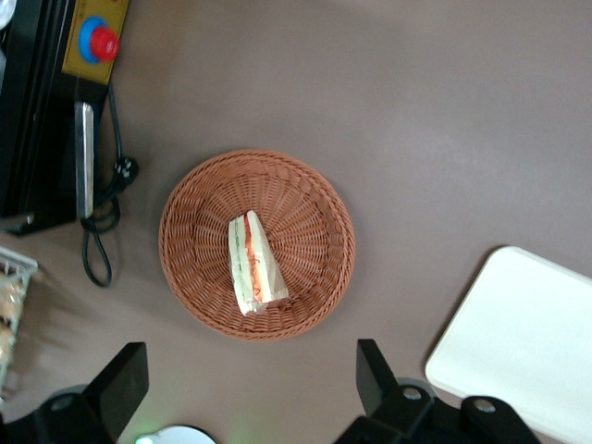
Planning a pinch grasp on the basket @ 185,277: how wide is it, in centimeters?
29.2

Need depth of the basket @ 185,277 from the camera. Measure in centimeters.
56.5

